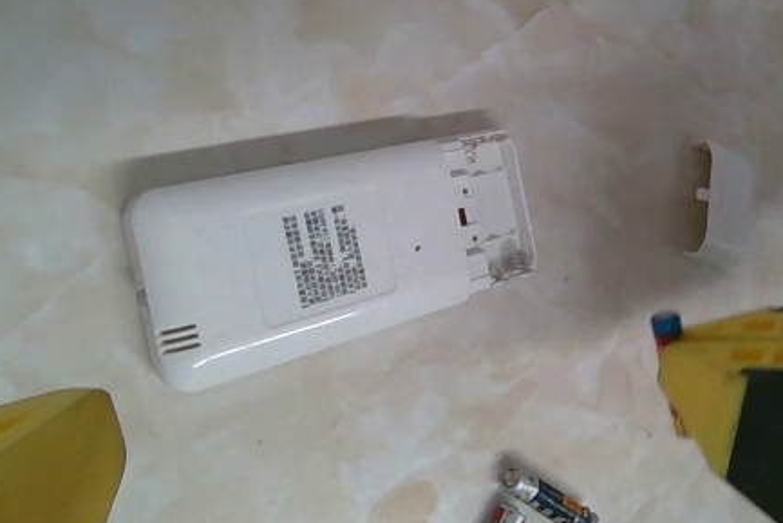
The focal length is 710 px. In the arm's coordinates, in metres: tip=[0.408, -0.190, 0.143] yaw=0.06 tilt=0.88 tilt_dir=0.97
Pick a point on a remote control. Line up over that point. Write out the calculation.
Remote control: at (328, 259)
Where the gripper would land: (215, 374)
Offset right in the picture: about 0.029 m
Offset up in the picture: about 0.030 m
Picture right, in the arm's axes = (cos(yaw), sin(yaw)) = (cos(0.06), sin(0.06)) = (0.998, 0.060)
Picture up, in the arm's axes = (-sin(yaw), cos(yaw)) = (-0.060, 0.998)
Move = offset right * picture right + offset up * picture up = 0.029 * (0.998, 0.060) + 0.030 * (-0.060, 0.998) = (0.027, 0.032) m
Goal = tip + move = (0.408, -0.190) + (0.027, 0.032) = (0.435, -0.158) m
Distance to move = sqrt(0.027^2 + 0.032^2) = 0.042 m
Lined up already (within 0.02 m)? 0.042 >= 0.02, so no
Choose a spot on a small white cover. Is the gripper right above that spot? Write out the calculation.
Small white cover: at (720, 201)
Where the gripper would land: (215, 374)
Offset right in the picture: about 0.225 m
Offset up in the picture: about 0.067 m
Picture right, in the arm's axes = (cos(yaw), sin(yaw)) = (cos(0.06), sin(0.06)) = (0.998, 0.060)
Picture up, in the arm's axes = (-sin(yaw), cos(yaw)) = (-0.060, 0.998)
Move = offset right * picture right + offset up * picture up = 0.225 * (0.998, 0.060) + 0.067 * (-0.060, 0.998) = (0.221, 0.080) m
Goal = tip + move = (0.408, -0.190) + (0.221, 0.080) = (0.629, -0.110) m
Distance to move = sqrt(0.221^2 + 0.080^2) = 0.235 m
Lined up (within 0.02 m)? 0.235 >= 0.02, so no
